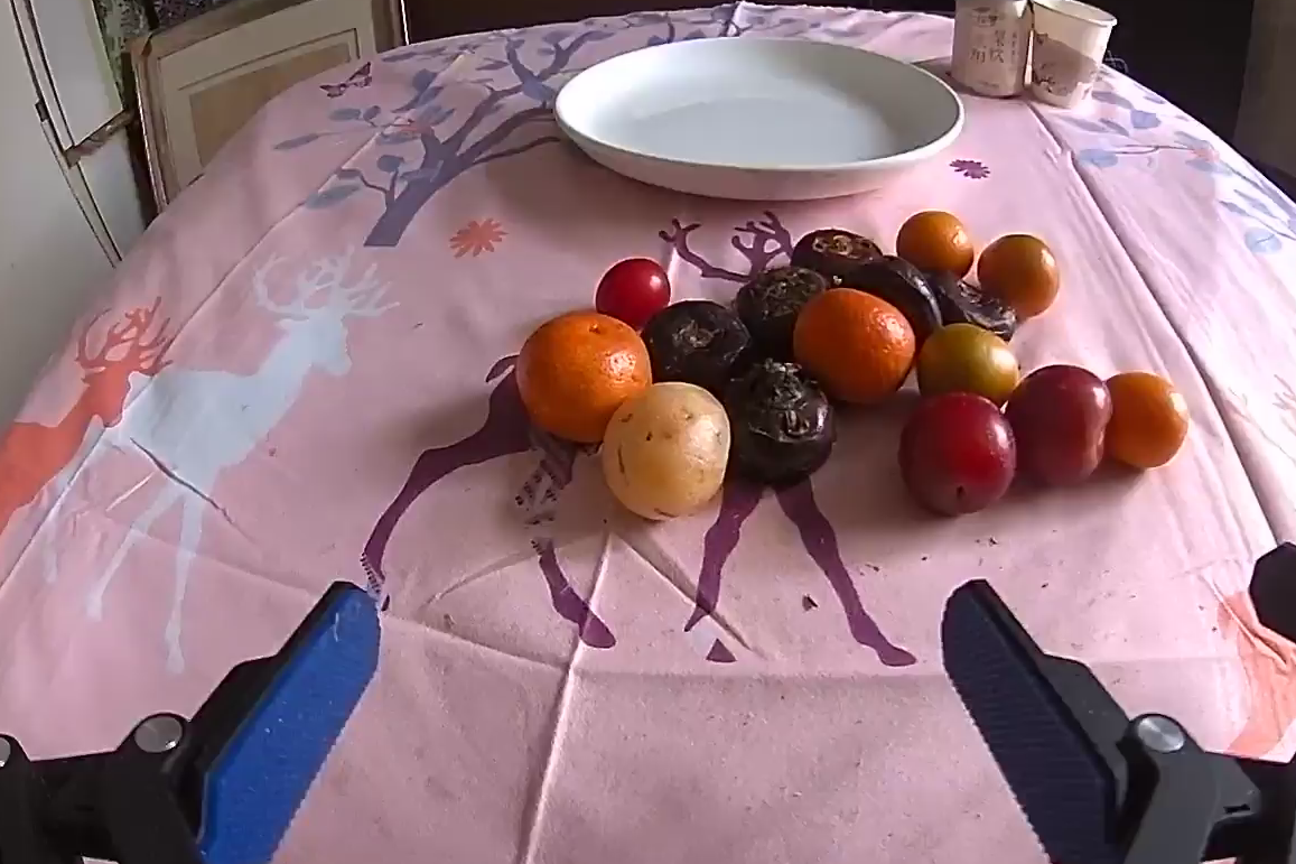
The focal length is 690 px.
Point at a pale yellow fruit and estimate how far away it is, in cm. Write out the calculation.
Pixel: (664, 452)
Endpoints: (665, 382), (665, 518)
Size in the image = 518 - 382 = 136 px
Physical size ~ 4.1 cm
Depth = focal length * physical size / size in the image = 690 * 4.1 / 136 = 20.8 cm
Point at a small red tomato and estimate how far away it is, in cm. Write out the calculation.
Pixel: (633, 289)
Endpoints: (603, 276), (666, 304)
Size in the image = sqrt((666 - 603)**2 + (304 - 276)**2) = 69 px
Physical size ~ 2.8 cm
Depth = focal length * physical size / size in the image = 690 * 2.8 / 69 = 28.0 cm
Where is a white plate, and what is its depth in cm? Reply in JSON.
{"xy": [708, 118], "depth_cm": 43.7}
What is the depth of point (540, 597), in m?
0.202
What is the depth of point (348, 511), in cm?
23.0
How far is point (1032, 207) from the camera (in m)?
0.348
